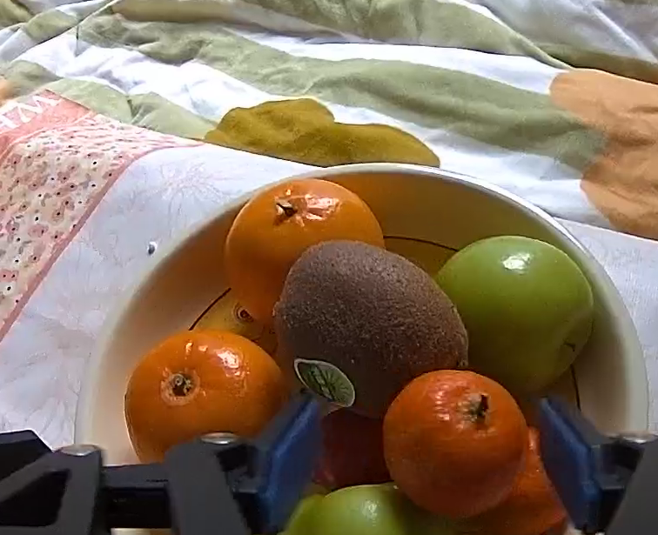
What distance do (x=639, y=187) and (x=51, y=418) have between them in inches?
18.29

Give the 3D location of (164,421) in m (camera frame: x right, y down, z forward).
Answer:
(-0.054, 0.049, 0.202)

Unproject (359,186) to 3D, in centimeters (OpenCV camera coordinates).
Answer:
(1.2, -3.4, 27.3)

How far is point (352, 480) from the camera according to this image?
0.635ft

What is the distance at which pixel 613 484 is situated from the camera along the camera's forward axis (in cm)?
8.7

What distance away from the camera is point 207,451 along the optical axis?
97mm

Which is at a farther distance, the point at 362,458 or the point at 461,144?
the point at 461,144

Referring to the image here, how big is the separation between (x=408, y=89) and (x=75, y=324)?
0.429 metres

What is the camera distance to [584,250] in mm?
222

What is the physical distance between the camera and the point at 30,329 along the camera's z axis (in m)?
0.304

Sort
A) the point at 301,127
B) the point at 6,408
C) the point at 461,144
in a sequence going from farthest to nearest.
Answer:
the point at 301,127
the point at 461,144
the point at 6,408

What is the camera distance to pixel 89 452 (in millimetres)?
92

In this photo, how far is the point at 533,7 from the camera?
0.656 metres

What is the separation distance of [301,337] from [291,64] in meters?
0.586

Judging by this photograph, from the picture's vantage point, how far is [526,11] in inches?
25.96

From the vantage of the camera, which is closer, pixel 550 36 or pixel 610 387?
pixel 610 387

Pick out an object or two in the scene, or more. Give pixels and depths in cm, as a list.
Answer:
- mandarin (456,443): 15.8 cm

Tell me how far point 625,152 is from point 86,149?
0.429m
